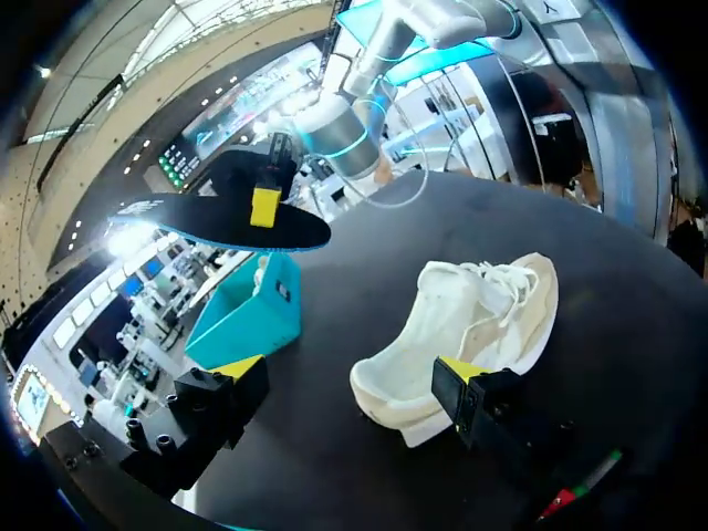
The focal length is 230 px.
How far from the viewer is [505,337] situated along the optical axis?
0.599 feet

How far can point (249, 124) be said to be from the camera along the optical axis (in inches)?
193.30

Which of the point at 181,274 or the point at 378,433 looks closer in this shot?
the point at 378,433

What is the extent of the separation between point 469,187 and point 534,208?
0.810 feet

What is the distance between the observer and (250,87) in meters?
4.308

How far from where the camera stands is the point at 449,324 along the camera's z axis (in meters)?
0.238

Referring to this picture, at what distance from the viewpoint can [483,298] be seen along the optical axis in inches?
7.11

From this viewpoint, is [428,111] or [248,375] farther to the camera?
[428,111]

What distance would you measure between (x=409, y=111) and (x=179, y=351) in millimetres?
6640

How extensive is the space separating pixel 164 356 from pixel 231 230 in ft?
15.963

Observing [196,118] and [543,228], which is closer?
[543,228]

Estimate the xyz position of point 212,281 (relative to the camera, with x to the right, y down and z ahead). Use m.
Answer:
(-1.500, 0.114, 2.218)

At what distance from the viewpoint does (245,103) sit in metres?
4.528

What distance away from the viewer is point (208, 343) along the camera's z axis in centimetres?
46.1

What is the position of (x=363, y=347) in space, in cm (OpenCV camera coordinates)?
(2.0, 12.8, 37.5)

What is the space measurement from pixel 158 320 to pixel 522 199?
6526 mm

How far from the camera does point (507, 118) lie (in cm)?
131.3

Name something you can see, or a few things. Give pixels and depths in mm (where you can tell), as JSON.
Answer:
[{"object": "insole", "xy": [227, 216], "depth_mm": 189}, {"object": "shoe", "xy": [465, 325]}]
